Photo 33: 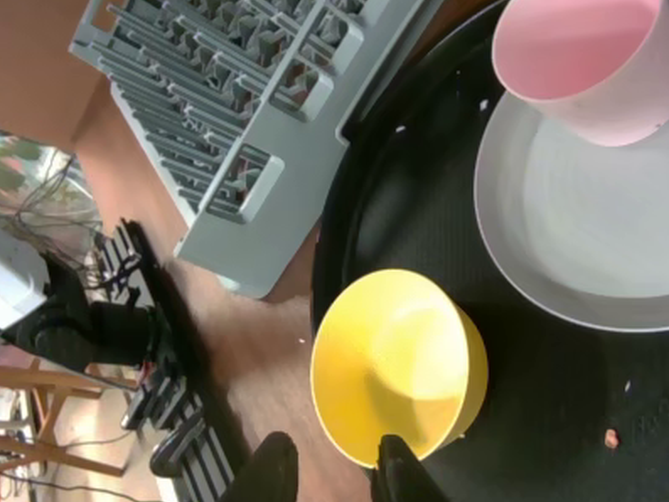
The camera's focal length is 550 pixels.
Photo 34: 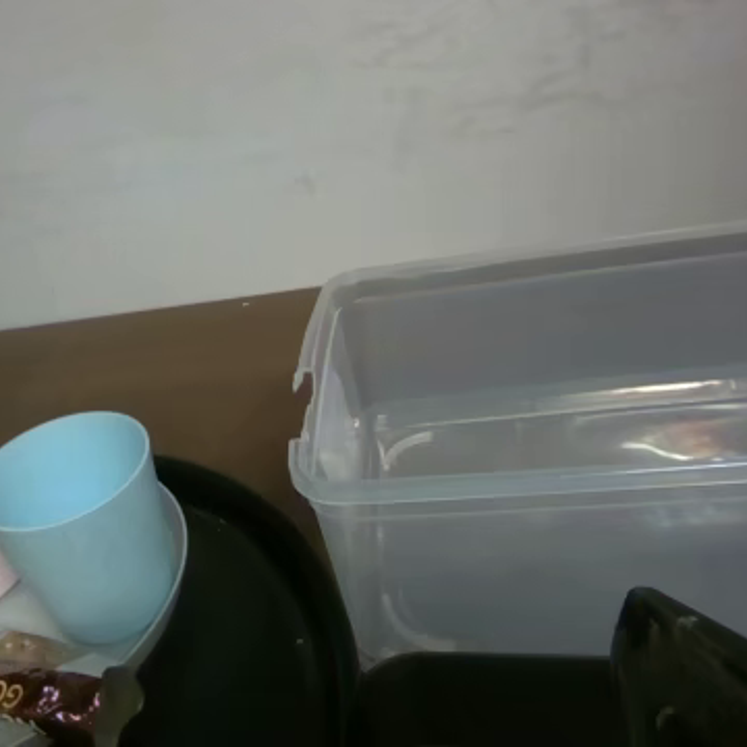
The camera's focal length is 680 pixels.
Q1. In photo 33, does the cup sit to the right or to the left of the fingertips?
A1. Right.

